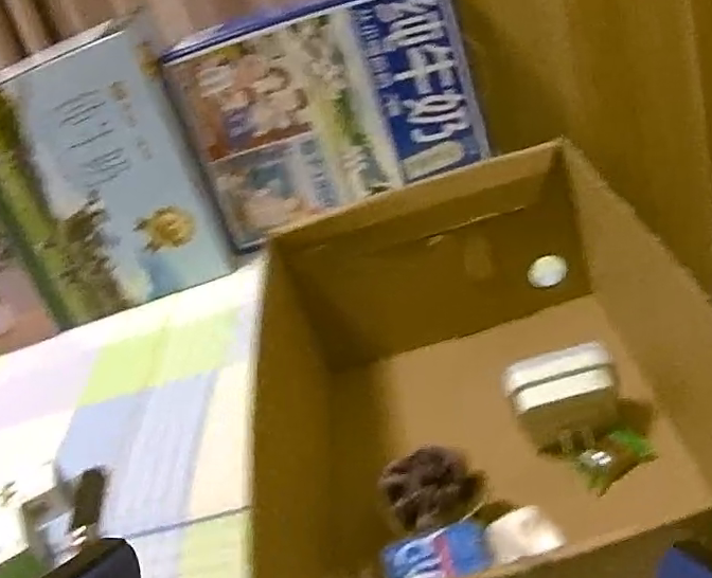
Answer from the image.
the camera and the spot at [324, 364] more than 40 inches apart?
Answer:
No
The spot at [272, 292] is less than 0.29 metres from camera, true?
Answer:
No
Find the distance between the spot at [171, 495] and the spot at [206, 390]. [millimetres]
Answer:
119 millimetres
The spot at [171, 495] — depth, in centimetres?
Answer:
54.3 centimetres
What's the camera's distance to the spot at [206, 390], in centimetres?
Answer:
64.3 centimetres
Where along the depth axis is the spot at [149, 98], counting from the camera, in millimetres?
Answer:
705 millimetres
